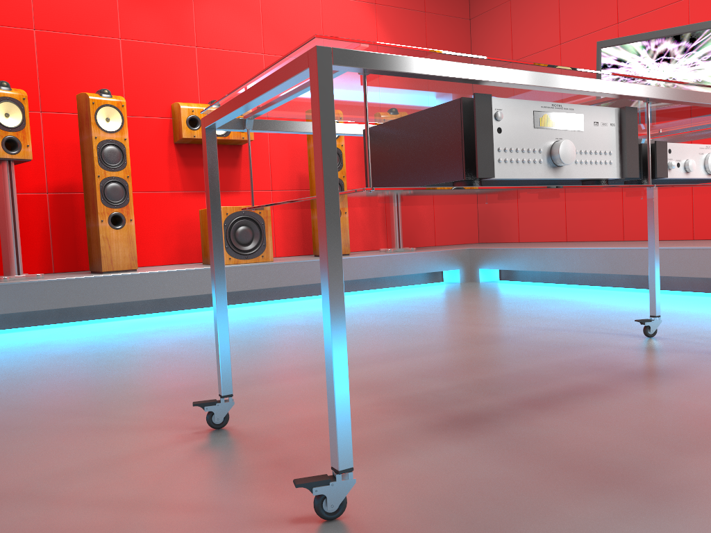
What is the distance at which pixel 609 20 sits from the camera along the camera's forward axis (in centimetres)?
429

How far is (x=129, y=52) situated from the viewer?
405cm

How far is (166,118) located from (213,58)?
1.83 ft

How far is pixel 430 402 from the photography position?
147 cm

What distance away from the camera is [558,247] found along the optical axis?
3.81 metres

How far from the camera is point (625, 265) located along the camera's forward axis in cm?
342

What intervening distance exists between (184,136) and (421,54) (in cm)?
334

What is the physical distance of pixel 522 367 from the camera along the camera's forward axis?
5.83 feet

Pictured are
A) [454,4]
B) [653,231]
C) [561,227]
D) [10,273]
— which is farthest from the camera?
[454,4]

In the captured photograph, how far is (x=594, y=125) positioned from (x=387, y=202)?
1.43ft

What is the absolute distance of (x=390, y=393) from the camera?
1.57 m

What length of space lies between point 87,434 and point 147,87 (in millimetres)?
3266

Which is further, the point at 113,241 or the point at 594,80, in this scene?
the point at 113,241

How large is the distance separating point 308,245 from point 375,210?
670 mm

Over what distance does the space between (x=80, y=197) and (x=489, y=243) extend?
3.33 metres

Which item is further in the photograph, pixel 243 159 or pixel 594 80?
pixel 243 159

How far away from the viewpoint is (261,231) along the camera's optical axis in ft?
12.8

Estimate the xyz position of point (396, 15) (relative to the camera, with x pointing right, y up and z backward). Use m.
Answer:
(0.34, 2.08, -5.10)

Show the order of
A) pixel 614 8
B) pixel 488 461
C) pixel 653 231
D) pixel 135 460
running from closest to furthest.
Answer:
pixel 488 461 → pixel 135 460 → pixel 653 231 → pixel 614 8

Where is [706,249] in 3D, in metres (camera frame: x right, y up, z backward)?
(1.72, 0.08, -3.02)

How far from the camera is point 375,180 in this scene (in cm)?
132

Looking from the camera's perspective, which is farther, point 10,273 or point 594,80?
point 10,273

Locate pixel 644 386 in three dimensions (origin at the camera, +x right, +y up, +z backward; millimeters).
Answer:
(711, -295, -1515)
